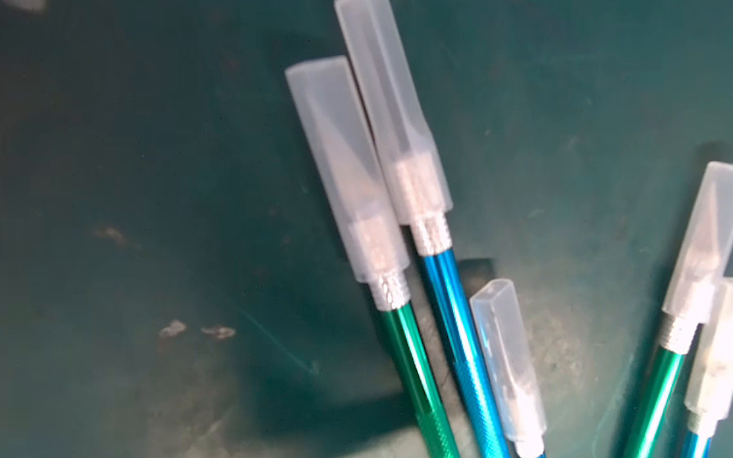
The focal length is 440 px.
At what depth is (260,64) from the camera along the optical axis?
9.6cm

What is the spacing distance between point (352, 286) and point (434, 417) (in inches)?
1.46

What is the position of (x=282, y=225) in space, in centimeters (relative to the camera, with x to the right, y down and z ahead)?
(-1.7, 0.0, 10.2)

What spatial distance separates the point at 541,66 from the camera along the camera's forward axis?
9.9 cm

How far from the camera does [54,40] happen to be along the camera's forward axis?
0.308ft

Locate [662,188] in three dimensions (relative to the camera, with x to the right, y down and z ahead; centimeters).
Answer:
(7.9, -1.1, 10.6)

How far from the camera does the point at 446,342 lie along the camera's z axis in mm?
107

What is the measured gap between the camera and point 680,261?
107 millimetres

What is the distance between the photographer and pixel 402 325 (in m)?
0.10

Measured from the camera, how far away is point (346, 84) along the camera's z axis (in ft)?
0.32

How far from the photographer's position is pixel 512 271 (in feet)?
0.35

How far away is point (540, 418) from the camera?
0.344 ft

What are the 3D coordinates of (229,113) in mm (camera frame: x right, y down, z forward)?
(-25, -20, 97)

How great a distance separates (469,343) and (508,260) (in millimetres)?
22

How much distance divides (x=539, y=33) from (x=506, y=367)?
0.240 feet

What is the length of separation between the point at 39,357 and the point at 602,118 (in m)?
0.13

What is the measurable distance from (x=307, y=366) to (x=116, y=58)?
6.7 cm

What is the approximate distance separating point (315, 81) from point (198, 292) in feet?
0.16
